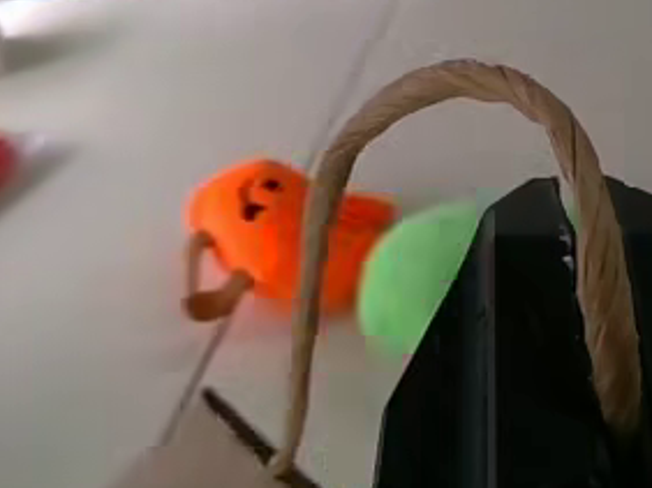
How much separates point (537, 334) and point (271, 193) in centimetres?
33.7

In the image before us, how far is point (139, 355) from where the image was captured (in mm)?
407

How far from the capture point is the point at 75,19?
2.457 ft

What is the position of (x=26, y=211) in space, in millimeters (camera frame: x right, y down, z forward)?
(-160, -19, 527)

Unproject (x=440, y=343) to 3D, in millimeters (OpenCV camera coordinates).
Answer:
(9, 8, 71)

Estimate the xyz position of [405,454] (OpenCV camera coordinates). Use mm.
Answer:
(6, 14, 64)

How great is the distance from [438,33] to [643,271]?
55.3 cm

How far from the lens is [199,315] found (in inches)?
15.27

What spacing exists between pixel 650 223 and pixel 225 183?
13.52 inches

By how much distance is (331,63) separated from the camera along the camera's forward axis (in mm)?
593

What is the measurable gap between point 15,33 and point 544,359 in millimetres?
752

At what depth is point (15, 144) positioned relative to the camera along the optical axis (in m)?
0.59

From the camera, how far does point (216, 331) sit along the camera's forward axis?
40.5cm

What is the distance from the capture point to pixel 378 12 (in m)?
0.65

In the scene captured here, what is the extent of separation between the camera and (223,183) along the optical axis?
0.41 metres

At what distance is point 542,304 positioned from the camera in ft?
0.22
